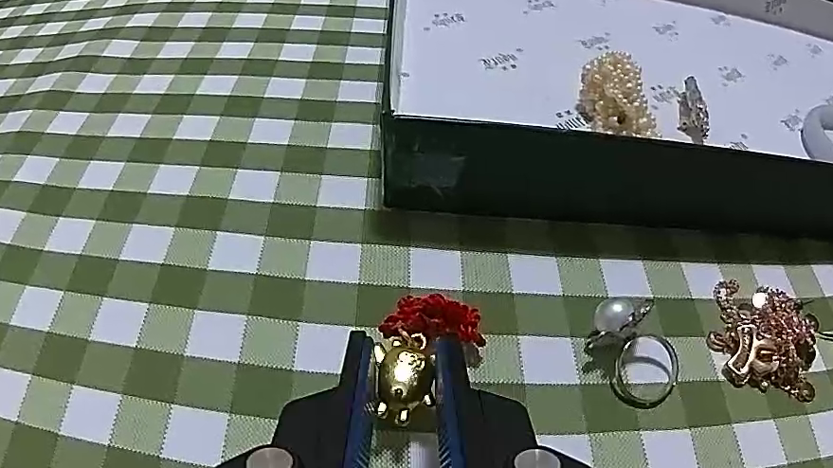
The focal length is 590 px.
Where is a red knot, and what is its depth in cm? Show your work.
Location: (432, 317)
Edges: (392, 311), (479, 323)
Apparent size = √((479 - 392)² + (323 - 311)²) = 88 px
Real size ≈ 2.3 cm
Depth = focal length × real size / apparent size = 590 × 2.3 / 88 = 15.4 cm
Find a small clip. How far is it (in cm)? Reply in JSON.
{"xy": [693, 107], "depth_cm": 22.9}
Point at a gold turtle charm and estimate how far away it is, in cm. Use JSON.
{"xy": [404, 381], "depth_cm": 12.5}
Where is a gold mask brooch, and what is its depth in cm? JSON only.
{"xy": [767, 346], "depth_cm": 14.6}
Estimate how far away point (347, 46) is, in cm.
25.5
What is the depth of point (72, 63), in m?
0.238
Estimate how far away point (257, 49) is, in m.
0.250
